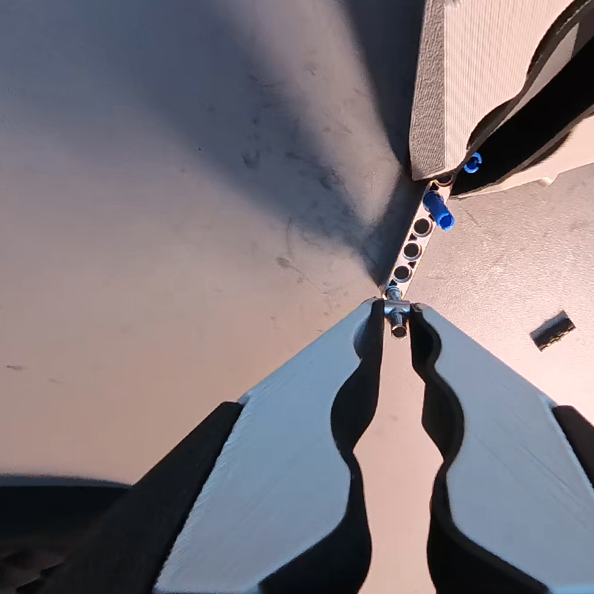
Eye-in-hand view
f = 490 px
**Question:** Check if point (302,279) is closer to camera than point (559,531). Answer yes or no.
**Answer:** no

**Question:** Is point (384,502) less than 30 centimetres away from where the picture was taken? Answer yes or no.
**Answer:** yes

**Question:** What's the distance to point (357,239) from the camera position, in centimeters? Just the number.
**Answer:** 15.8

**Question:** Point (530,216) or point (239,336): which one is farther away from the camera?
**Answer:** point (239,336)

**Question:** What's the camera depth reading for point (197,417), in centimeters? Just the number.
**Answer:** 19.3

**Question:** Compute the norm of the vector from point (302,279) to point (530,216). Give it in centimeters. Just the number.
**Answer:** 7.7

